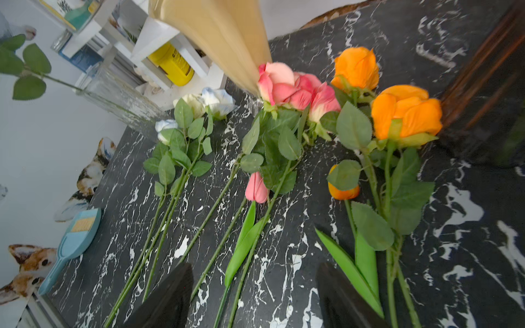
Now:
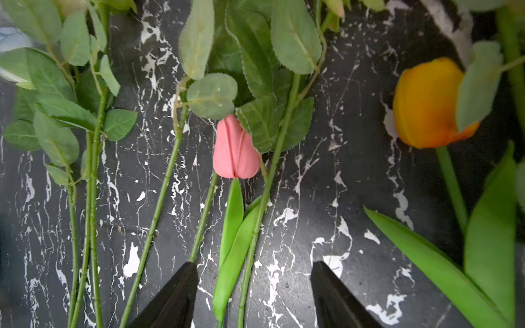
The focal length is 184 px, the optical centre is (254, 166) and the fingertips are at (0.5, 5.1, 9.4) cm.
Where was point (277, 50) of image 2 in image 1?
[280, 149]
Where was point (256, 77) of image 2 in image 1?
[270, 157]
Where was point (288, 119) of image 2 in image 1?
[283, 178]
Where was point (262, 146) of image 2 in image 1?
[267, 185]
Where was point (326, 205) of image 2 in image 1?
[297, 226]
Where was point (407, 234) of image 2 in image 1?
[335, 246]
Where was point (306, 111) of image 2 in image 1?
[293, 176]
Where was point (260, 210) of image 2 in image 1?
[263, 222]
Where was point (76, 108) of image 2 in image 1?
[185, 156]
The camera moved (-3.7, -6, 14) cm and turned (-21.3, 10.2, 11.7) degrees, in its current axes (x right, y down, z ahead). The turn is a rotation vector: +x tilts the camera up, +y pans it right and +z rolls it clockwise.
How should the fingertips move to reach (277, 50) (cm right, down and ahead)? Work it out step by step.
Match in image 1: (280, 149)
Lens distortion: small
With the camera's turn undone = (280, 149) rotated by (21.3, -10.2, -11.7) degrees = (236, 73)
Disparity in x = 236 − 277 = -41 px
Pixels from centre = 236 − 254 = -18 px
Depth = (focal length × move right − pixels from centre × move ahead) / disparity = (184 × (-3.7) − (-18) × 14) / (-41) = (-680.8 − (-252)) / (-41) = -428.8 / (-41) = 10.5 cm
Right of the camera ≈ 1.3 cm
Down from the camera ≈ -6.1 cm
Offset = (right, down, depth) − fingertips = (1.3, -6.1, 10.5) − (0.5, 5.1, 9.4) = (0.8, -11.2, 1.1) cm
Between the fingers? no
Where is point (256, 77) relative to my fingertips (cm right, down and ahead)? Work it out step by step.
Match in image 1: (270, 157)
Lens distortion: small
With the camera's turn undone = (270, 157) rotated by (21.3, -10.2, -11.7) degrees = (227, 84)
Disparity in x = 227 − 256 = -29 px
Pixels from centre = 227 − 254 = -27 px
Depth = (focal length × move right − pixels from centre × move ahead) / disparity = (184 × (-3.7) − (-27) × 14) / (-29) = (-680.8 − (-378)) / (-29) = -302.8 / (-29) = 10.4 cm
Right of the camera ≈ 0.1 cm
Down from the camera ≈ -4.7 cm
Offset = (right, down, depth) − fingertips = (0.1, -4.7, 10.4) − (0.5, 5.1, 9.4) = (-0.4, -9.8, 1.0) cm
Between the fingers? no
